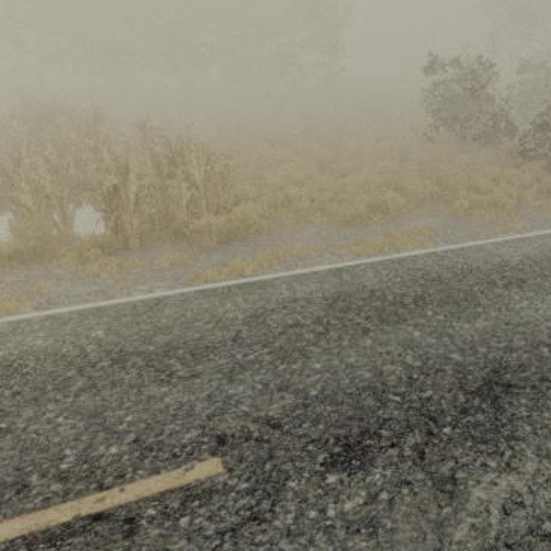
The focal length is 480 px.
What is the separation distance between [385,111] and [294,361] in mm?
24355

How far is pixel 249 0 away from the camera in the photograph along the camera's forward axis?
33.6 m

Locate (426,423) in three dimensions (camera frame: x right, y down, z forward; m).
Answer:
(1.45, 1.39, 4.56)

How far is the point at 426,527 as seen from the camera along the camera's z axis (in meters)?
3.64

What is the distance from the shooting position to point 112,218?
8.86m

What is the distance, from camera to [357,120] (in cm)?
2328

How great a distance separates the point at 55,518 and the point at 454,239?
26.1 feet

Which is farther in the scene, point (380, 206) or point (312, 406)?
point (380, 206)

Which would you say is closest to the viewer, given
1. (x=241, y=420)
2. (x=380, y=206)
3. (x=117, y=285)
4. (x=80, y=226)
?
(x=241, y=420)

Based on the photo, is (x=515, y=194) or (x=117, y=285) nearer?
(x=117, y=285)

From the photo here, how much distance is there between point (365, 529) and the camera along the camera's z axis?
3.68 m

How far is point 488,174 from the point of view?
13.8 m

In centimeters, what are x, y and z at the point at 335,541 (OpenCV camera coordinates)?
(46, 189, 362)

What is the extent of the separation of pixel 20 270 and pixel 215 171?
13.3 ft

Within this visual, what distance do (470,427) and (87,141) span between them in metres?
11.8

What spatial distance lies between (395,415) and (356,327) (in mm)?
1648

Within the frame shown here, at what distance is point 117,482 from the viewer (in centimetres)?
428

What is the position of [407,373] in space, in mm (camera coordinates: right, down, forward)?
(1474, 1059, 5252)

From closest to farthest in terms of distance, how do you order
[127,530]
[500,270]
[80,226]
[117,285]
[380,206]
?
[127,530], [500,270], [117,285], [380,206], [80,226]

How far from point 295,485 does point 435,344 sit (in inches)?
99.9

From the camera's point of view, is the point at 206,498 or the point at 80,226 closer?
the point at 206,498

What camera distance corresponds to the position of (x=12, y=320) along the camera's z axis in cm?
700

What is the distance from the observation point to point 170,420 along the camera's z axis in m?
4.89
